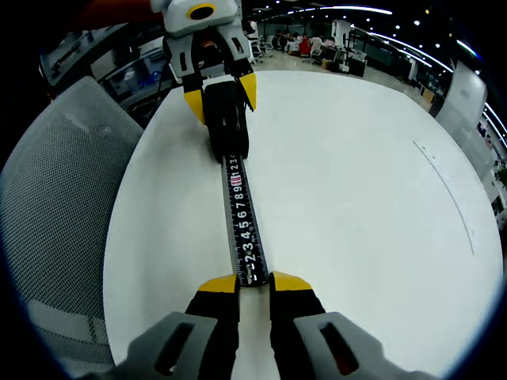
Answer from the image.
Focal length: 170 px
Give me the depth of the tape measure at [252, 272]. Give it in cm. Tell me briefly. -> The distance from the camera to the tape measure at [252, 272] is 11.3 centimeters.
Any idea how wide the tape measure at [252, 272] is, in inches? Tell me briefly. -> The tape measure at [252, 272] is roughly 0.9 inches across.
